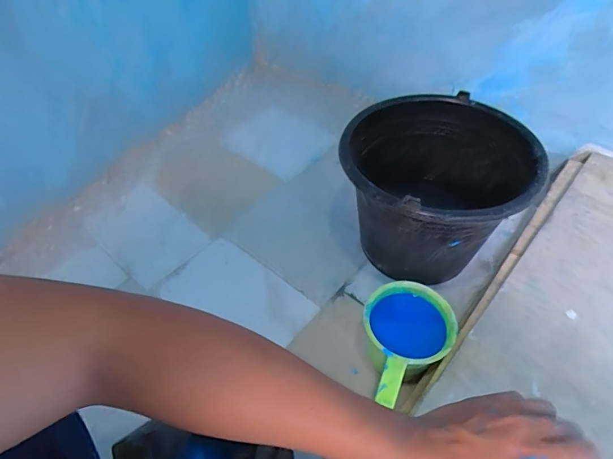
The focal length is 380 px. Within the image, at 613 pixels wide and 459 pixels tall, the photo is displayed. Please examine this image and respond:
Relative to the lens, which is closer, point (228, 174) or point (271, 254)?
point (271, 254)

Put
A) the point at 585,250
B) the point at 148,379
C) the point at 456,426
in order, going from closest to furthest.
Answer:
the point at 148,379, the point at 456,426, the point at 585,250

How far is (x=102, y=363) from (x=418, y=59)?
953 mm

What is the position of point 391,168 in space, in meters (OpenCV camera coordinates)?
(0.168, -0.120, 0.752)

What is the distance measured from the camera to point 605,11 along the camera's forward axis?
2.202 ft

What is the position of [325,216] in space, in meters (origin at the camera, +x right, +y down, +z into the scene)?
(0.044, -0.029, 0.881)

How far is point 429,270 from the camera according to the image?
0.695 metres

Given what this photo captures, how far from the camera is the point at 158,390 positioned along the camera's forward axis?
23.5cm

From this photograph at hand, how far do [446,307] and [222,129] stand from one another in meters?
0.759

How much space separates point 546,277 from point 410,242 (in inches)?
9.24

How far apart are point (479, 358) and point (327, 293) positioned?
0.286 m

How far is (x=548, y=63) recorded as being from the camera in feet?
2.541

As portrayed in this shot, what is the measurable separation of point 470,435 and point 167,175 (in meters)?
0.844

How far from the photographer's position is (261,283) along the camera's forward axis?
0.763 metres

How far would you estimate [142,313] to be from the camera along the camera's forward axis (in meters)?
0.252

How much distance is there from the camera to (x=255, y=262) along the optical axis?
79.2 centimetres

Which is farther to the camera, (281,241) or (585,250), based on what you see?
(281,241)

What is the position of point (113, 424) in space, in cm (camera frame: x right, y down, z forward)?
(-23.3, 23.6, 46.4)

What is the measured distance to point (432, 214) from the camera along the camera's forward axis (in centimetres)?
53.4

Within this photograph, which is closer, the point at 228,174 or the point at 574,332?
the point at 574,332

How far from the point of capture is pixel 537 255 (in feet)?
2.174

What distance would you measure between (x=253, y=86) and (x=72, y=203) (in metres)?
0.602

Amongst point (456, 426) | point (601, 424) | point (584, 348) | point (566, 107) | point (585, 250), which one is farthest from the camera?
point (566, 107)
